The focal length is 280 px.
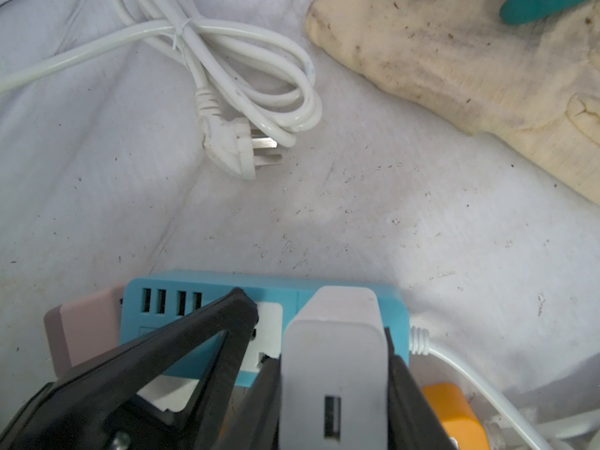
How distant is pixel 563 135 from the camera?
13.7cm

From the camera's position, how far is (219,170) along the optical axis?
19.4 cm

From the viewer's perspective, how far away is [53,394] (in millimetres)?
110

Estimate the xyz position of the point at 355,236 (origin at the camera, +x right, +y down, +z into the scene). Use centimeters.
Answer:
(3.6, 0.6, 17.2)

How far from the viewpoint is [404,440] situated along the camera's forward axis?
6.6 centimetres

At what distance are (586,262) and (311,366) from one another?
6.84 inches

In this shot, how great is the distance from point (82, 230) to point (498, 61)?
0.958 ft

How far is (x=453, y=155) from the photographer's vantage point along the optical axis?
161 millimetres

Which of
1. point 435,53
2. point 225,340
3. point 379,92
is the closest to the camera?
point 225,340

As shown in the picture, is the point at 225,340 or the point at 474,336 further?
the point at 474,336

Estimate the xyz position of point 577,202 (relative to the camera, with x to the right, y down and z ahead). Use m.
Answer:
(0.164, -0.012, 0.144)

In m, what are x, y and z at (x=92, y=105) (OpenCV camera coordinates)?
(-0.150, -0.082, 0.217)

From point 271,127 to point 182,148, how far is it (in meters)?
0.081

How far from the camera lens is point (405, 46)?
0.518ft

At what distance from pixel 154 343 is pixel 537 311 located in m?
0.198

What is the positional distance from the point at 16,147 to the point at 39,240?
6.9 cm

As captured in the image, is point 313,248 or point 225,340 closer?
point 225,340

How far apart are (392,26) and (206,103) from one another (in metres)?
0.123

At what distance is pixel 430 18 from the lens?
0.161m

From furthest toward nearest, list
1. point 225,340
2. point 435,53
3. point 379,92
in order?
point 379,92
point 435,53
point 225,340

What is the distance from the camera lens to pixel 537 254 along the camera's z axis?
14.8 cm

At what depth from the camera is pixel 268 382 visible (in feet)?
0.270
